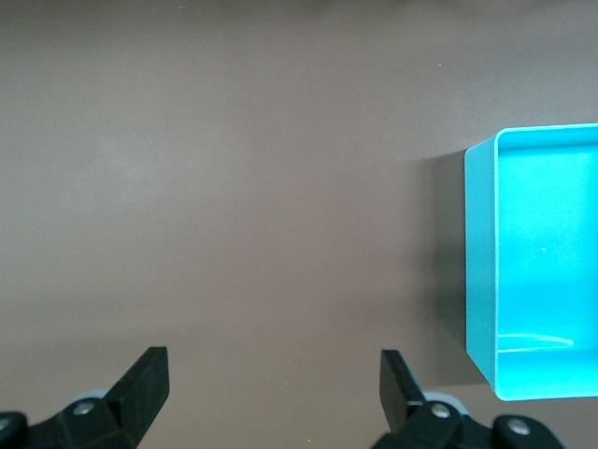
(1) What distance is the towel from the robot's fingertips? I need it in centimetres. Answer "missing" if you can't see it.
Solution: missing
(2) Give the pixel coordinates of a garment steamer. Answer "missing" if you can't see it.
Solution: missing
(3) how far in front of the tool tip is the bin, along the approach
I need it in centimetres. Answer "missing" if you can't see it.
Solution: approx. 29.2 centimeters
